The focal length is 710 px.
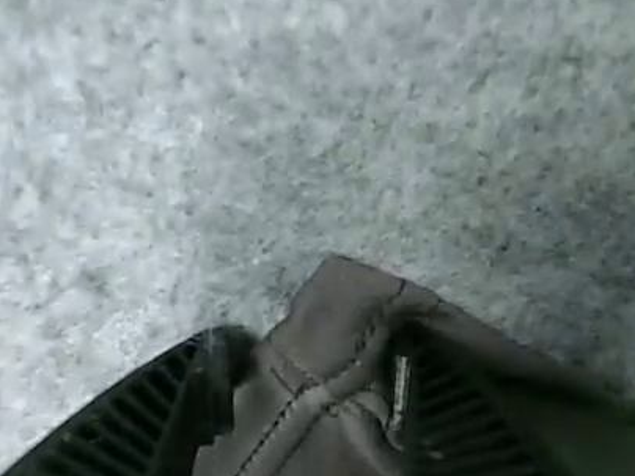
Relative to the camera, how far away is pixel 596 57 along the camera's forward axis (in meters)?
0.100

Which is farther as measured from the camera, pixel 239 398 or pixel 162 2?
pixel 239 398

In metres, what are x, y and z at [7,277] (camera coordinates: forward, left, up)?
(0.109, 0.049, -0.006)

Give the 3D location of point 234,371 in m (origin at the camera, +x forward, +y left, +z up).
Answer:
(0.114, 0.013, -0.021)

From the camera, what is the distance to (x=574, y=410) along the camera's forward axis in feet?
0.393

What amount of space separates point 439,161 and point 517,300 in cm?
2.7

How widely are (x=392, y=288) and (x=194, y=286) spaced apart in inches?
1.21

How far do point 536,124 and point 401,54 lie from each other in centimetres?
2.2

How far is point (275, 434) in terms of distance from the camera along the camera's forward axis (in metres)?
0.117

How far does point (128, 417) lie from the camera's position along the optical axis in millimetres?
103

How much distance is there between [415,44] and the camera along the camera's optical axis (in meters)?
0.098

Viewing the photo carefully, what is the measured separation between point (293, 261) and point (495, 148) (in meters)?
0.034

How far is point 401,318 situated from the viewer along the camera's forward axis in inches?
4.43

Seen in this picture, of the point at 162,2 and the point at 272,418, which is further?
the point at 272,418

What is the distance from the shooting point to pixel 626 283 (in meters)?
0.115

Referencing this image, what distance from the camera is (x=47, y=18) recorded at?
94 mm

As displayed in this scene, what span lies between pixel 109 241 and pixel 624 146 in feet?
0.250

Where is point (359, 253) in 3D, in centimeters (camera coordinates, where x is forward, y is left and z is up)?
(11.0, -0.6, -0.2)

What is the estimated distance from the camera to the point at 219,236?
0.108 meters
